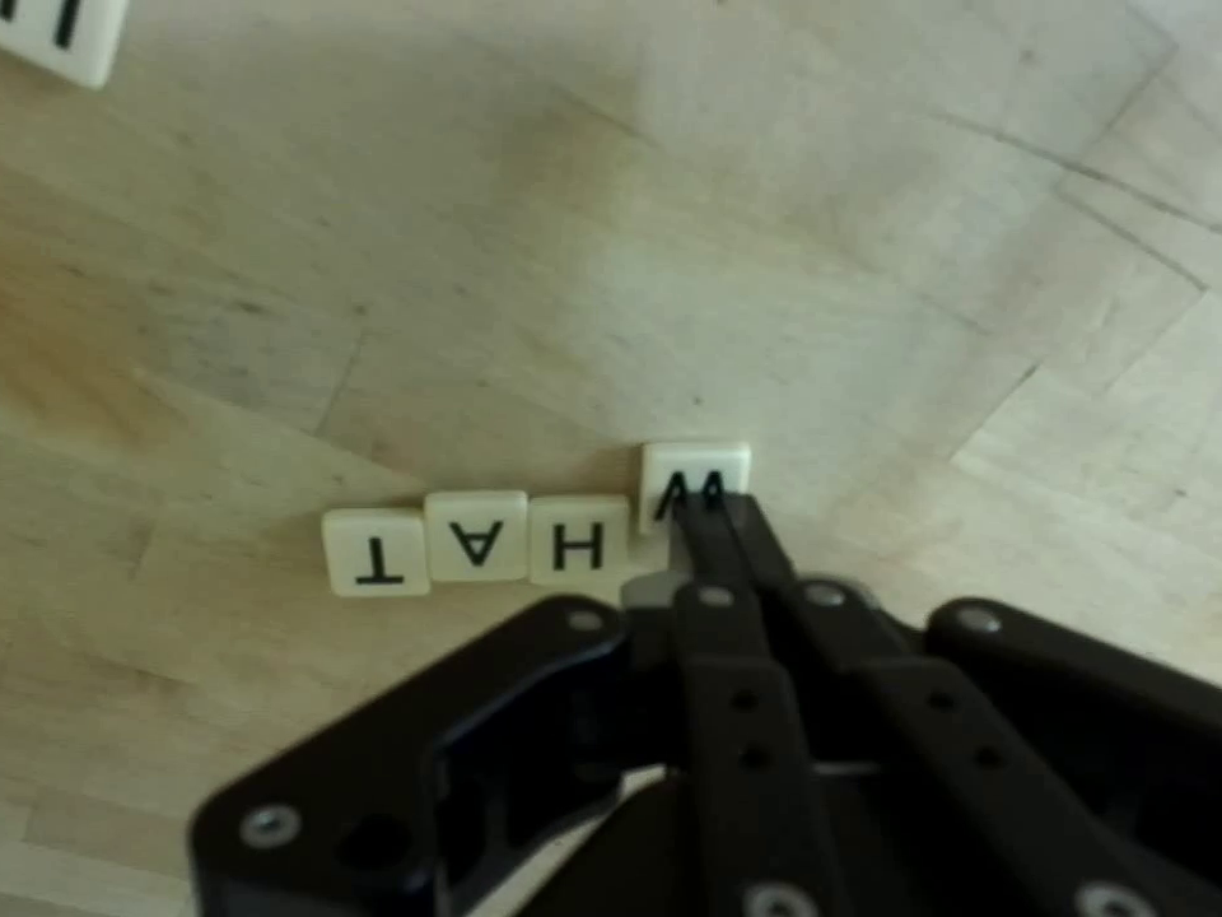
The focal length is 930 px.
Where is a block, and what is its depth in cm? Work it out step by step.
Location: (373, 536)
Endpoints: (326, 553), (425, 553)
Span in pixels = 425 - 326 = 99 px
True span: about 1.8 cm
Depth = focal length * true span / span in pixels = 930 * 1.8 / 99 = 16.9 cm
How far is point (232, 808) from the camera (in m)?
0.087
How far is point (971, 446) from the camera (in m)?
0.169
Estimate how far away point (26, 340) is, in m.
0.150
